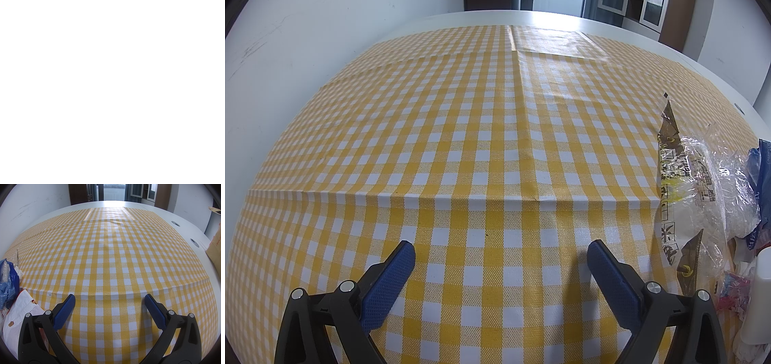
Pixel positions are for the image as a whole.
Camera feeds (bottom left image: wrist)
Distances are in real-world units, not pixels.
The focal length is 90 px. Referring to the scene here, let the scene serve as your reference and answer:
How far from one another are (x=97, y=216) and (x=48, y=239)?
0.735 ft

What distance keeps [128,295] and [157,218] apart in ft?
1.552

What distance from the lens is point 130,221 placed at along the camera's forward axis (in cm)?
28.4

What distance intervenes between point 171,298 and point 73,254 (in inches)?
8.42

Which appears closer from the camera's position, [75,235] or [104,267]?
[104,267]

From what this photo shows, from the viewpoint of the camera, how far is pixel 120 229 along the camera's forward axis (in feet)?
0.785

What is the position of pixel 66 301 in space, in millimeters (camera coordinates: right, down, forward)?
(-53, 35, 90)

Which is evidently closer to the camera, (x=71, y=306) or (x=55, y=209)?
(x=71, y=306)

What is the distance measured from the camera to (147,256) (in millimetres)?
172

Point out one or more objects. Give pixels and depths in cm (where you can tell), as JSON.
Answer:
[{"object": "cardboard box", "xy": [215, 246]}, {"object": "blue bag", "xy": [8, 283]}, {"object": "yellow checked cloth", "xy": [110, 253], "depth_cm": 17.5}]

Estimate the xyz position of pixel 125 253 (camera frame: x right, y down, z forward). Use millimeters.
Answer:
(34, -41, 177)

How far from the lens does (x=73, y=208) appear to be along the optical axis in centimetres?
49.1

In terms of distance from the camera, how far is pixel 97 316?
106 millimetres

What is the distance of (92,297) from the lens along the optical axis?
0.122 meters

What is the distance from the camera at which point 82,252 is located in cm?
17.9

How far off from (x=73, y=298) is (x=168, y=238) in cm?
32.3

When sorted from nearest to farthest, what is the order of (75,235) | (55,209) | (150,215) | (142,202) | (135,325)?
(135,325)
(75,235)
(150,215)
(55,209)
(142,202)

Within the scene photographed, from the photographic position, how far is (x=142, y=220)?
0.992 ft
